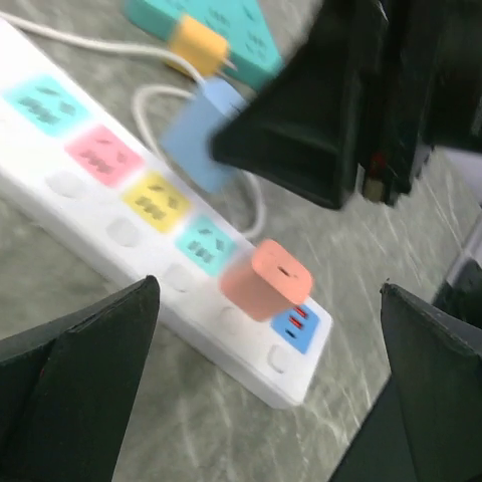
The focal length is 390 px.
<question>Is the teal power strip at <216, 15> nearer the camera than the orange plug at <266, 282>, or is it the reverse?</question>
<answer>orange plug</answer>
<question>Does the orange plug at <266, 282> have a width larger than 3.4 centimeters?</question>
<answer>Yes.</answer>
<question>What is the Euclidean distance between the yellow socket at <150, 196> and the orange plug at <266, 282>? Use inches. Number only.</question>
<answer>4</answer>
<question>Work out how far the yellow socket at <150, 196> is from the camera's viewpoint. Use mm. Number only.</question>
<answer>250</answer>
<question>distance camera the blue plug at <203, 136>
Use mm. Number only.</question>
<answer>198</answer>
